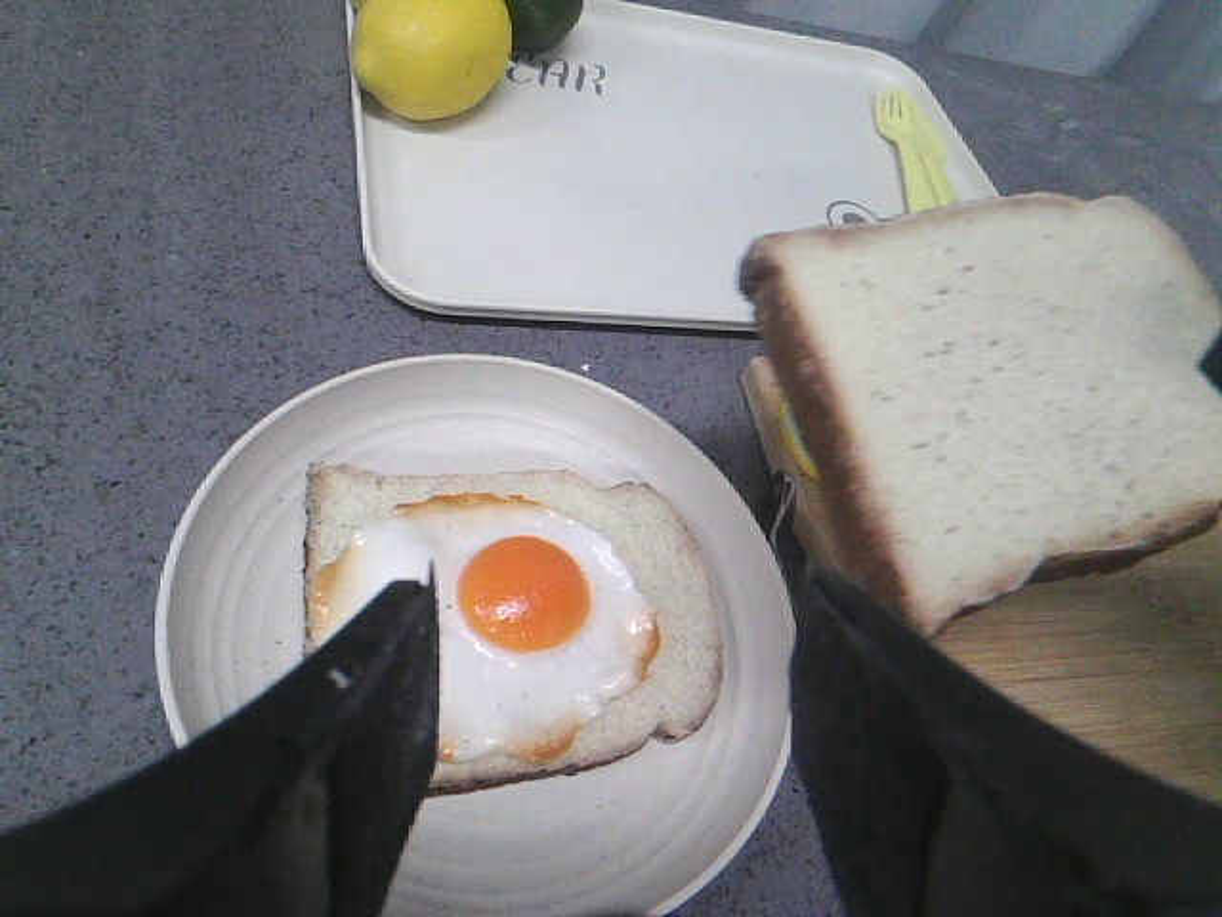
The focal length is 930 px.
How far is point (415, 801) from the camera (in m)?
0.107
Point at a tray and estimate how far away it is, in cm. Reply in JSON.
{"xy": [604, 191], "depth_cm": 46.9}
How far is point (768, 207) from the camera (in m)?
0.502
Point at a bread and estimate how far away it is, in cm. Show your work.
Location: (1007, 409)
Edge pixels: (949, 208), (1078, 572)
Span in pixels = sqrt((1078 - 949)^2 + (572 - 208)^2) = 386 px
Actual span: about 10.2 cm
Distance = focal length * actual span / span in pixels = 930 * 10.2 / 386 = 24.6 cm
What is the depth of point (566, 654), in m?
0.290
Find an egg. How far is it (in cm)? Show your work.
Location: (545, 621)
Edge pixels: (388, 517), (592, 718)
Span in pixels = sqrt((592 - 388)^2 + (718 - 517)^2) = 286 px
Actual span: about 8.9 cm
Distance = focal length * actual span / span in pixels = 930 * 8.9 / 286 = 28.9 cm
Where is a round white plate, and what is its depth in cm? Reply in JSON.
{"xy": [625, 835], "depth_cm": 28.2}
